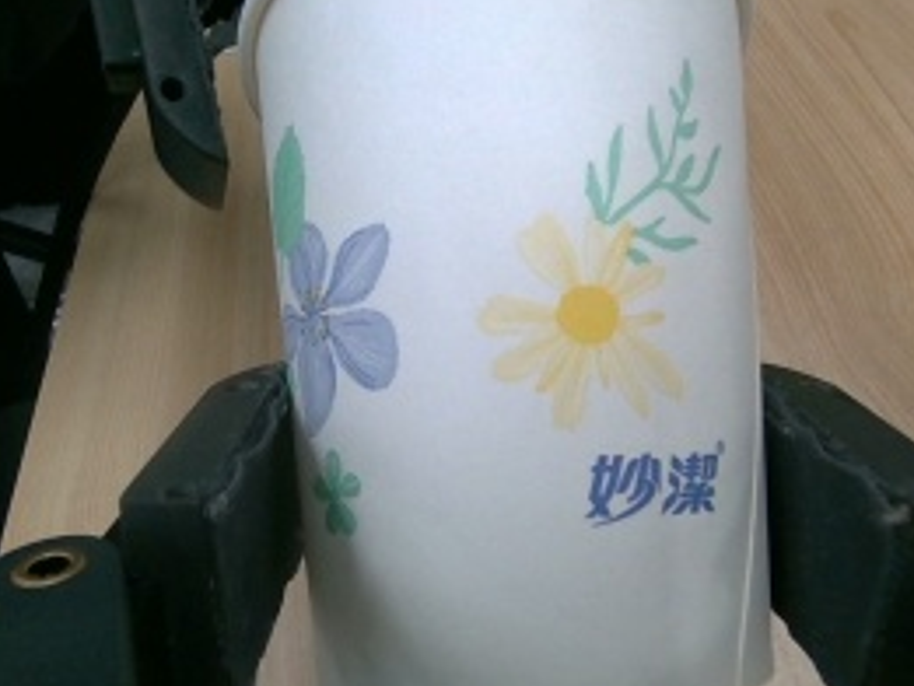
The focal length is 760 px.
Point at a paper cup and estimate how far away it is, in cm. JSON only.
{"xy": [499, 103], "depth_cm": 7.5}
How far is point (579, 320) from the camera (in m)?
0.075
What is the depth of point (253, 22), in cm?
9.0
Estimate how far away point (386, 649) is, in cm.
9.6
